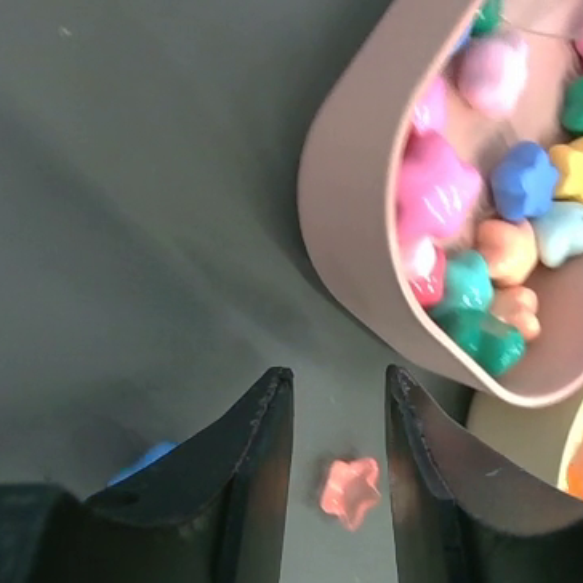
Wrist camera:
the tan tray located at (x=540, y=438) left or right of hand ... Right
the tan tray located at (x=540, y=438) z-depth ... 18 centimeters
